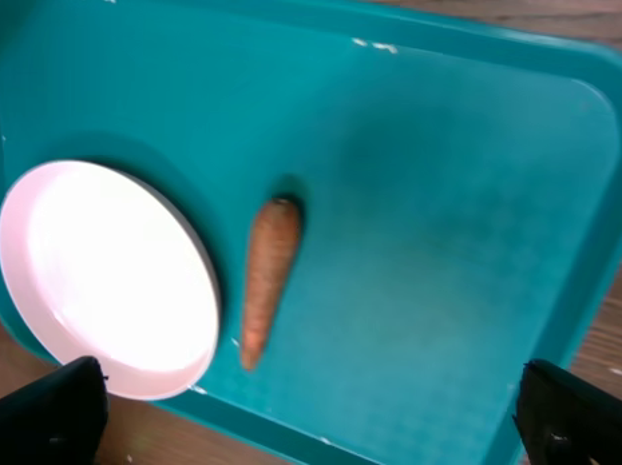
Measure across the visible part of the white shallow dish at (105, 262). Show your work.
Actual size ≈ 18.6 cm
Opposite edges: (15, 183), (203, 371)
Apparent size = √((203 - 15)² + (371 - 183)²) = 266 px
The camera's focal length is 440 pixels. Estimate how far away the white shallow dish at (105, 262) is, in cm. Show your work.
Depth = focal length · actual size / apparent size = 440 · 18.6 / 266 = 30.8 cm
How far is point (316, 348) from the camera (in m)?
0.294
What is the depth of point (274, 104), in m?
0.249
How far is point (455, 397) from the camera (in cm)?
27.4
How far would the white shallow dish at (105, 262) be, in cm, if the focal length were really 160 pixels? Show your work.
Depth = focal length · actual size / apparent size = 160 · 18.6 / 266 = 11.2 cm
